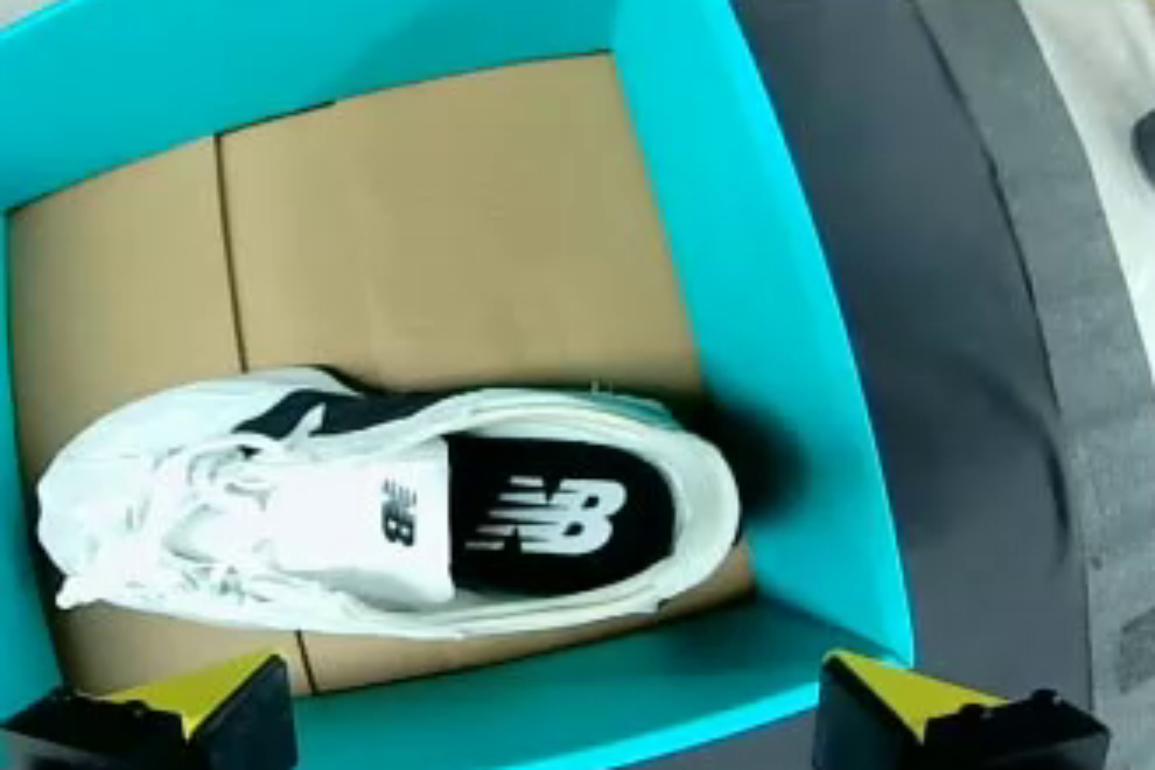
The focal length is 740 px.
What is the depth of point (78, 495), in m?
0.256
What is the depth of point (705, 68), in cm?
23.7
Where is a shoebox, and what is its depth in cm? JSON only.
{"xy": [439, 131], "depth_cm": 34.2}
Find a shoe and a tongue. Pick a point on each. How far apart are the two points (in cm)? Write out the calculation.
Shoe: at (288, 498), depth ≈ 23.2 cm
Tongue: at (358, 530), depth ≈ 22.9 cm
Difference across the image ≈ 2.7 cm
Depth difference = 23.2 − 22.9 = 0.3 cm
Straight-line distance = √(difference across the image² + depth difference²) = √(2.7² + 0.3²) = 2.7 cm
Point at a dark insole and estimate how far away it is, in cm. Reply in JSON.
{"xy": [554, 516], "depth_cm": 27.9}
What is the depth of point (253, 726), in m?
0.091
